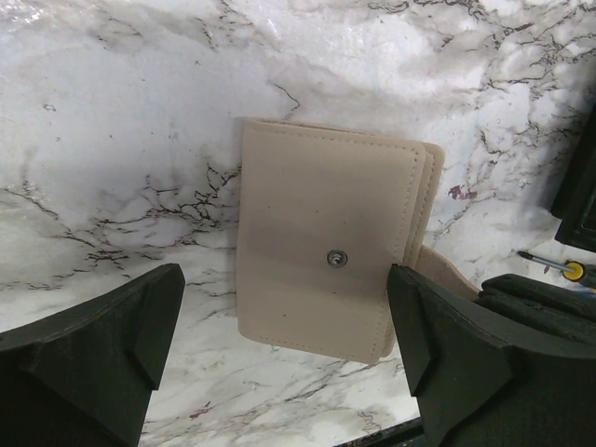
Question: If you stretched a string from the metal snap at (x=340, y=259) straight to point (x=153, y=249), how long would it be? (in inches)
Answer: 3.2 inches

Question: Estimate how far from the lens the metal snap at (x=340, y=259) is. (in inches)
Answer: 6.1 inches

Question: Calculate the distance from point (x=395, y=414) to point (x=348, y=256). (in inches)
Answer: 8.5 inches

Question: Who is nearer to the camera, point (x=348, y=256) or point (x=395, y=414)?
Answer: Point (x=348, y=256)

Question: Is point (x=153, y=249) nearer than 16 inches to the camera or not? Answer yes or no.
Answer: Yes

